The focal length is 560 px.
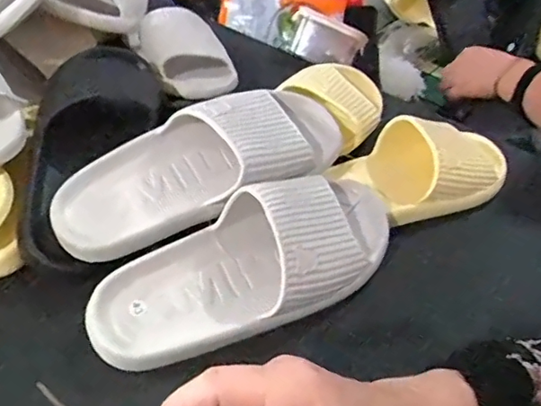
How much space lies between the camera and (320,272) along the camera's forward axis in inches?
17.86

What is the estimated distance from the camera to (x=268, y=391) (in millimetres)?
256

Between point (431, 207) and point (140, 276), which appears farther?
point (431, 207)

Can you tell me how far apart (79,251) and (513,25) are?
1.07 metres

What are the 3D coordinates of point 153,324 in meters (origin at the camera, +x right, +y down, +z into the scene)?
(-0.092, 0.095, 0.440)

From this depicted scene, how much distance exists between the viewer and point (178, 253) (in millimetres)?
474

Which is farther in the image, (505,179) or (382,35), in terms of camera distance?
(382,35)

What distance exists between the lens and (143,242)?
0.49 metres

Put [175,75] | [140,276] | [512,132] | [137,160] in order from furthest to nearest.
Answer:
1. [512,132]
2. [175,75]
3. [137,160]
4. [140,276]

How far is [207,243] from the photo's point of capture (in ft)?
1.56

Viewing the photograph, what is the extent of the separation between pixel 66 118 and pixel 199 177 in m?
0.14

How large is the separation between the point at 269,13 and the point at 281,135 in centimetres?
49.4

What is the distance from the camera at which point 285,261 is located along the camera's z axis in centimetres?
44.1

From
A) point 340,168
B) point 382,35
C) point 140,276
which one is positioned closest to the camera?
point 140,276

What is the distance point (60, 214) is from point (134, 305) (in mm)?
106

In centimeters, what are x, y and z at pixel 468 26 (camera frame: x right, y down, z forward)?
(43.6, -38.9, 123.4)

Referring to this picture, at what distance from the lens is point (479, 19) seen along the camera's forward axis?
3.966ft

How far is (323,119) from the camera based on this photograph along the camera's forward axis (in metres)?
0.57

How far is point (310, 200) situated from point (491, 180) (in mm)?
230

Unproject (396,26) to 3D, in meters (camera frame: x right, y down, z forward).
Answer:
(0.237, -0.331, 1.052)

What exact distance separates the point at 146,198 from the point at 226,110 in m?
0.11

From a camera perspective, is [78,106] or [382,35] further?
[382,35]

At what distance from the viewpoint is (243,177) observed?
0.47 meters
